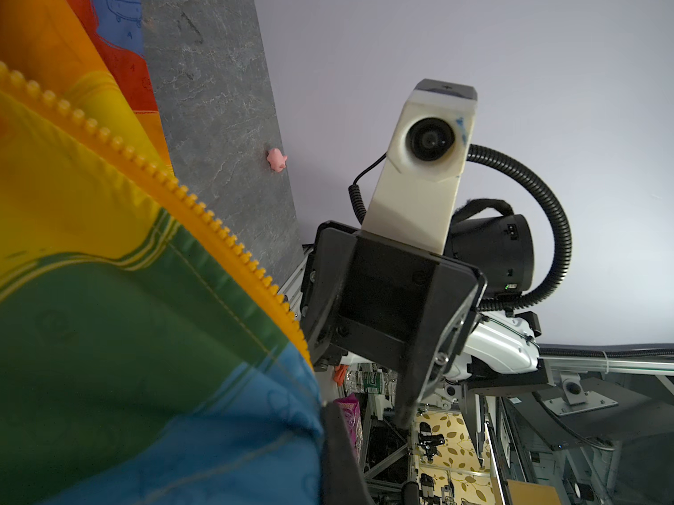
The spot at pixel x=310, y=324 closer than 0.2m to the lens? Answer yes or no.
yes

The spot at pixel x=466, y=371 closer than 1m to the lens? Answer yes or no.
yes

The spot at pixel x=456, y=147 closer than 0.2m to the lens? Answer yes or no.
yes

The spot at pixel x=238, y=175 closer than 0.3m to the lens? Answer yes or no.
no

The spot at pixel x=308, y=90 closer than 1m to the lens? Answer yes or no.
yes

The spot at pixel x=333, y=66 closer than 0.33m to the lens? Answer yes or no.
no

Is the spot at pixel x=559, y=302 nearer than 0.4m to the camera or not? Answer yes or no.
no

I need the actual distance from the spot at pixel x=456, y=147 to the spot at pixel x=559, y=302, not the on-screen one. Tell me briefly.
0.749m or so.

